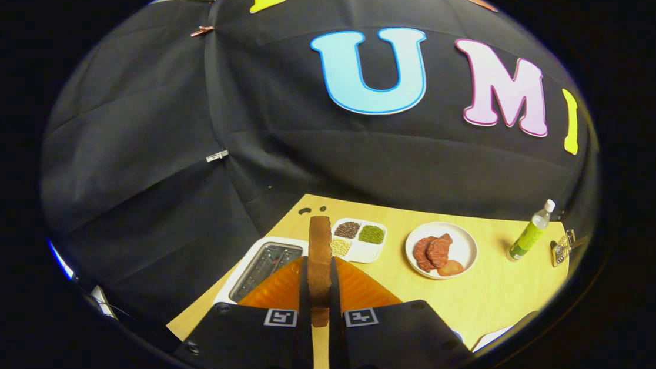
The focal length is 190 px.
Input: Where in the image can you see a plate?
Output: <464, 246>
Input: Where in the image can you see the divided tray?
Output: <372, 252>
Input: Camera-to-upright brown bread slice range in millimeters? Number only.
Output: 123
